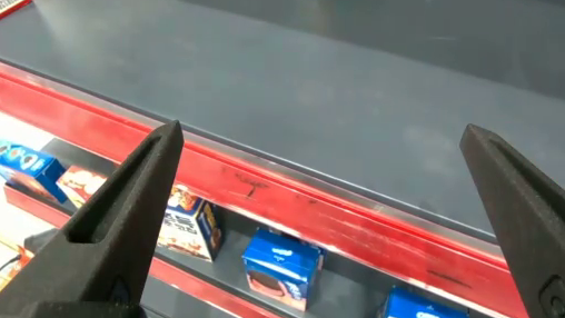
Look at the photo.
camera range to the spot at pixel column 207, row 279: 58.5 cm.
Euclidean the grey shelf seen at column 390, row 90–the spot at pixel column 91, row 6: 28.4 cm.
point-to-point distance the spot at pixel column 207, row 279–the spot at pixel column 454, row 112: 45.9 cm.
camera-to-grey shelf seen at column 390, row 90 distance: 28.2 cm.
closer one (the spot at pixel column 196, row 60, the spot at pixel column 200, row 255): The spot at pixel column 196, row 60.
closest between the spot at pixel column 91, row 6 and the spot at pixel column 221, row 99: The spot at pixel column 221, row 99.
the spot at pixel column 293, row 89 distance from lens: 28.2 cm.
